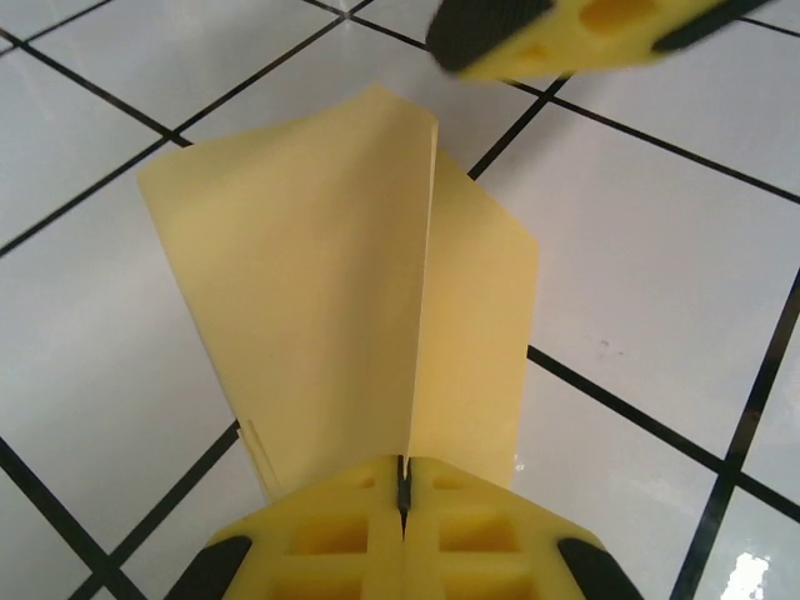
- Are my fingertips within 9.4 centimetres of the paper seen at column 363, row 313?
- Yes.
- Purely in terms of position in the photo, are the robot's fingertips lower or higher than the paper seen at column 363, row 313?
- Lower.
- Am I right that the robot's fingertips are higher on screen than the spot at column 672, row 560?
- Yes.
